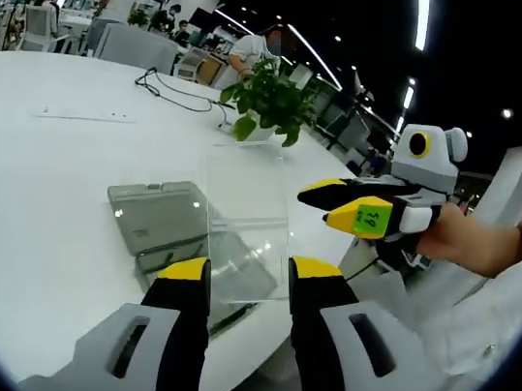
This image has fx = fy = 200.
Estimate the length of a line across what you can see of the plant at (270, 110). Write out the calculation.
Real size: about 28.4 cm
Opposite edges: (237, 83), (299, 135)
Size in pixels = sqrt((299 - 237)^2 + (135 - 83)^2) = 81 px
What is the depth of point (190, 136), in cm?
57.2
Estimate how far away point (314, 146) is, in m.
1.513
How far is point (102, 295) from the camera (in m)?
0.153
